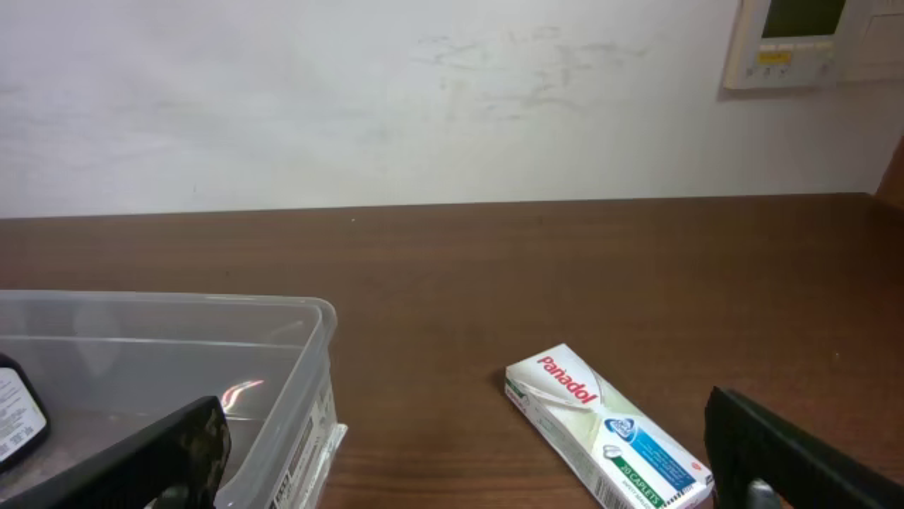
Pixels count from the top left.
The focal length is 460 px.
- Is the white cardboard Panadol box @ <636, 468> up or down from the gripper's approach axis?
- down
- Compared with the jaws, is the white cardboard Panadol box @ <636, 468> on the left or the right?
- right
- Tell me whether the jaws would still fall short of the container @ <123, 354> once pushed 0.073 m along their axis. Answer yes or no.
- yes
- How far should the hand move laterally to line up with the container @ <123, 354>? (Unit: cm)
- 20.8 cm left
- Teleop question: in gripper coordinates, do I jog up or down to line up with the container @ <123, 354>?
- down
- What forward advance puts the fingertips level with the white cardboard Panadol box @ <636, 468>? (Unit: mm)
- about 98 mm
